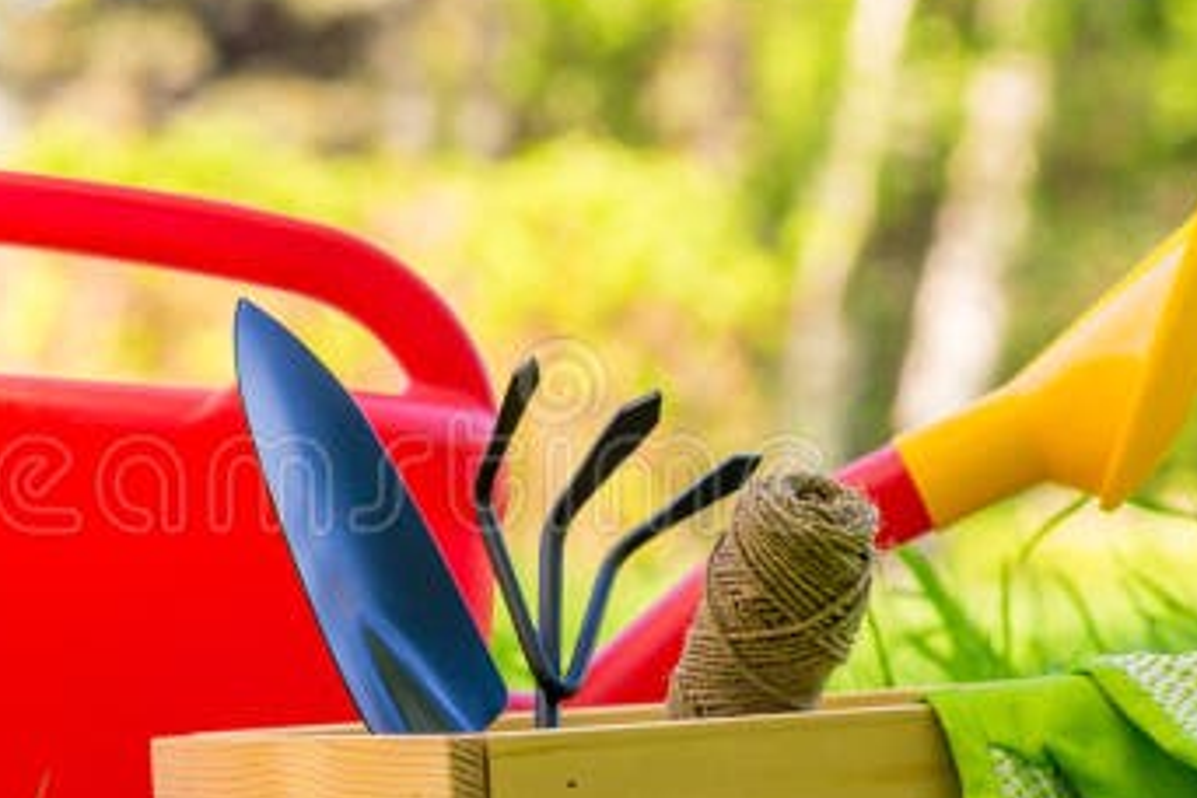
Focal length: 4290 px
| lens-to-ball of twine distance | 104.6 cm |
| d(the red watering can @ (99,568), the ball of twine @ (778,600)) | 20.8 cm |
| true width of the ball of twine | 4.1 cm |
